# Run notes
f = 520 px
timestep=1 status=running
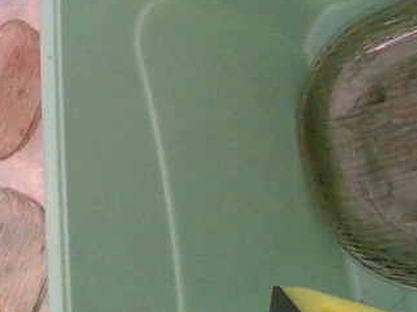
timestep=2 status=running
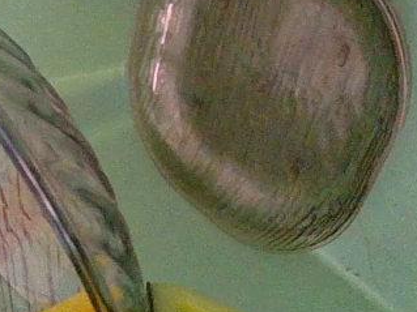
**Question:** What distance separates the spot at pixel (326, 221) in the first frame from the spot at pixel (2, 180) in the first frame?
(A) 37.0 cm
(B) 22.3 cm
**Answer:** A

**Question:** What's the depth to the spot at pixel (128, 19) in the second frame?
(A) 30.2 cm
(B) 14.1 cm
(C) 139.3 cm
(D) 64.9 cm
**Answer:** A

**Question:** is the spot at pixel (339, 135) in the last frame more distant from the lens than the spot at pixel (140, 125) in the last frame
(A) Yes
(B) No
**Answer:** B

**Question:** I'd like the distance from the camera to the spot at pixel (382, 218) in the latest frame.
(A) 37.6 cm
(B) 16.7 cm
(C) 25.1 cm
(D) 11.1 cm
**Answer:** C

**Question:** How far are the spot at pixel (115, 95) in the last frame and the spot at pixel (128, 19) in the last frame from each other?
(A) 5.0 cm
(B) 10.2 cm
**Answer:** A

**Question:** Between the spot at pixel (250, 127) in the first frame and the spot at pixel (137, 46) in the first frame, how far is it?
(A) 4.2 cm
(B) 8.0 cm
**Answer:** B

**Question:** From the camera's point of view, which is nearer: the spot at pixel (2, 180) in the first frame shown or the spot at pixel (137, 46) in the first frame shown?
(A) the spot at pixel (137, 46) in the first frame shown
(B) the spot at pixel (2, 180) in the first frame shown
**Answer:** A

